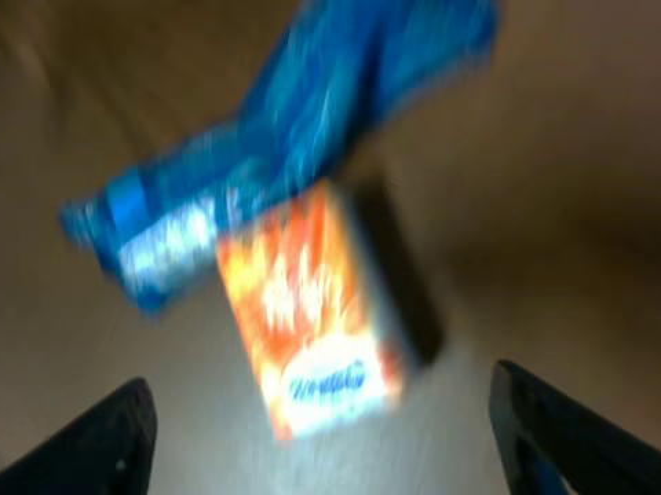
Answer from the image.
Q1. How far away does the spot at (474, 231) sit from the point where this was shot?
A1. 0.159 m

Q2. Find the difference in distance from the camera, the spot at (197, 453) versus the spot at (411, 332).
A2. 0.031 m

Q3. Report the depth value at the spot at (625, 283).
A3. 0.142 m

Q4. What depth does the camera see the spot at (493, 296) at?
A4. 0.156 m

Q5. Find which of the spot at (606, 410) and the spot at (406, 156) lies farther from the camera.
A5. the spot at (406, 156)

